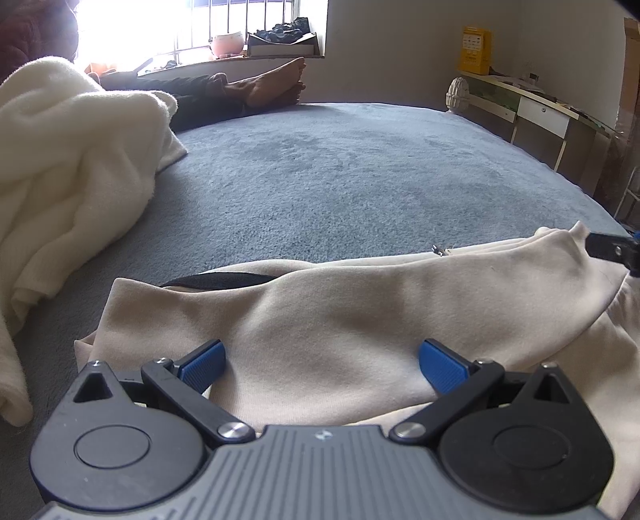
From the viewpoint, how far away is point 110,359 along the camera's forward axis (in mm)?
122

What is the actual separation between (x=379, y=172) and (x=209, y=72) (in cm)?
123.8

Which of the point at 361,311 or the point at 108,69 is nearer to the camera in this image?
the point at 361,311

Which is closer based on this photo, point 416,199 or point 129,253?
point 129,253

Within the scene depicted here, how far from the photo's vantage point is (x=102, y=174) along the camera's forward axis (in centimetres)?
22.4

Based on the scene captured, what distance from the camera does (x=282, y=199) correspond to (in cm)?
29.6

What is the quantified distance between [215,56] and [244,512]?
2.001 meters

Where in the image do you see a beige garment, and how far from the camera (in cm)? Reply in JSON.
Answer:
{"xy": [340, 320], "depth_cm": 14.6}

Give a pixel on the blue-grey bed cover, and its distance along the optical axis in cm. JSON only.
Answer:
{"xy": [340, 172], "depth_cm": 35.0}

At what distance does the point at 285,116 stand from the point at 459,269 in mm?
563

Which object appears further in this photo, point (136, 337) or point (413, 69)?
point (413, 69)

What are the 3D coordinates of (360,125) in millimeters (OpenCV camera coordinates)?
(75, -291, 534)

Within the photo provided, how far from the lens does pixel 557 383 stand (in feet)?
0.235

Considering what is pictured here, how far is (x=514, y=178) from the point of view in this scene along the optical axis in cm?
41.3

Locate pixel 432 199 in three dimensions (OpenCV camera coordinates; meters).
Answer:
(0.125, -0.085, 0.316)

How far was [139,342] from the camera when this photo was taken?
0.134 meters

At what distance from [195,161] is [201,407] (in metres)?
0.395

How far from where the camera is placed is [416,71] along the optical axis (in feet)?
4.073

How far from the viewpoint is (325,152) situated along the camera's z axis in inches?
15.89
